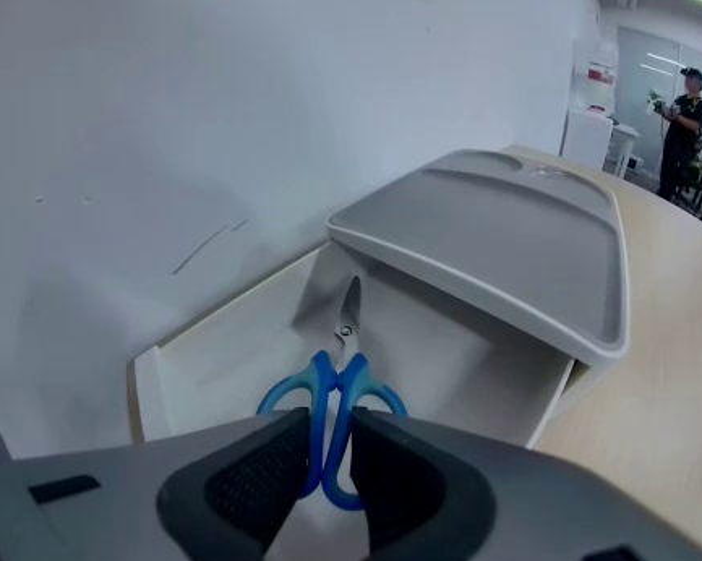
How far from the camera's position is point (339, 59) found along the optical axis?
0.741 ft

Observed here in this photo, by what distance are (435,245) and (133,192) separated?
24.9 cm

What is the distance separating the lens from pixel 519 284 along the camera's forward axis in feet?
0.351

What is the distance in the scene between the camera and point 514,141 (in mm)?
633

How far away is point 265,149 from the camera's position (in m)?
0.229

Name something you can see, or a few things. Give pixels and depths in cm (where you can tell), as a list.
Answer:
- grey lid [498, 250]: 12.7 cm
- open white box [221, 347]

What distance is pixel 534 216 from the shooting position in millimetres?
148

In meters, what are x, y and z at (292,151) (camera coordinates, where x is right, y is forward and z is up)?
(-0.063, 0.249, 0.144)

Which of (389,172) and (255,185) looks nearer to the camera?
(255,185)

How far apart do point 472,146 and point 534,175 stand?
14.15 inches

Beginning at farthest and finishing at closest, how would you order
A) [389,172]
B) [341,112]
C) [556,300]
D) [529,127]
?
[529,127]
[389,172]
[341,112]
[556,300]

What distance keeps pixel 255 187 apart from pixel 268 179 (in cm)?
1.7

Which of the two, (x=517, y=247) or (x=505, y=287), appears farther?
(x=517, y=247)

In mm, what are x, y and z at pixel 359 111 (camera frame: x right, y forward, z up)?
(13, 276, 215)

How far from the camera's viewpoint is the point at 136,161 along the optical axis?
0.509 feet

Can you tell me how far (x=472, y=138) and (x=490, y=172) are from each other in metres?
0.360

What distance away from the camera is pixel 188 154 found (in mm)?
183

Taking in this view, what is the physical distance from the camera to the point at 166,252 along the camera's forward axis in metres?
0.206
